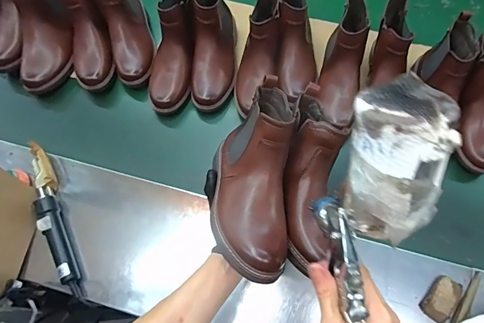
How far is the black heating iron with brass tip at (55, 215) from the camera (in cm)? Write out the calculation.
Endpoints: (32, 142), (74, 297)
True span ≈ 29.9 cm
Apparent span = √((74 − 32)² + (297 − 142)²) = 161 px
Focal length ≈ 350 px
Distance = focal length × true span ÷ apparent span = 350 × 29.9 ÷ 161 = 65.0 cm
